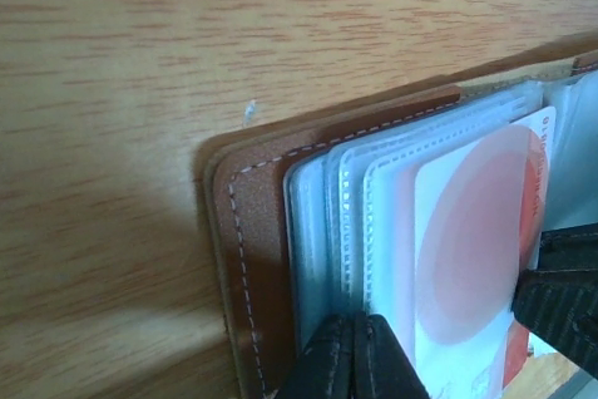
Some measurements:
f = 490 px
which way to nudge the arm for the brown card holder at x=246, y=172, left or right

left

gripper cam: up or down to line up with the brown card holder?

up

